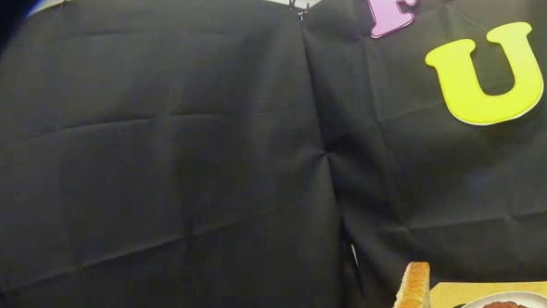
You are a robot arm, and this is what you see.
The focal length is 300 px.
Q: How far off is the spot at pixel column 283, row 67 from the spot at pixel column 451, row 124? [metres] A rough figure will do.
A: 0.68 m
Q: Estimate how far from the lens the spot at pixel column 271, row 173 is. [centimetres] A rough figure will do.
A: 98 cm
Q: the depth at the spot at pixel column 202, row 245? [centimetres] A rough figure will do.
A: 80 cm
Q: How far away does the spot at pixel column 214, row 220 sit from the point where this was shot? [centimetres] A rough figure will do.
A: 84 cm
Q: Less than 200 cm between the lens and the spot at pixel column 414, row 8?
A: yes
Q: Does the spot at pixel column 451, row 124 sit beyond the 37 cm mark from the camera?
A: yes
